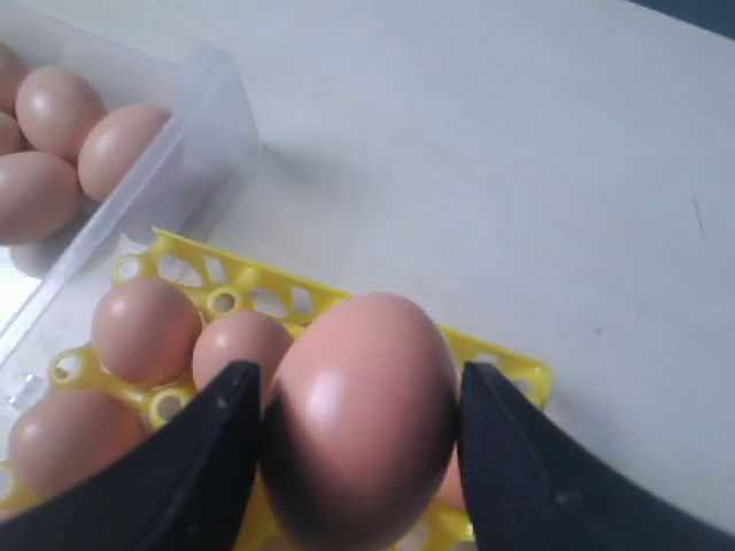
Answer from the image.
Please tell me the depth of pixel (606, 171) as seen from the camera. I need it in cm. 33.5 centimeters
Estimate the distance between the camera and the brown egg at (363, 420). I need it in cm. 10.3 centimeters
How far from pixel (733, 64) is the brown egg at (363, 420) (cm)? 38.8 centimeters
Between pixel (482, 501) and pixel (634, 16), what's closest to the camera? Pixel (482, 501)
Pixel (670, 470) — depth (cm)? 26.7 centimeters
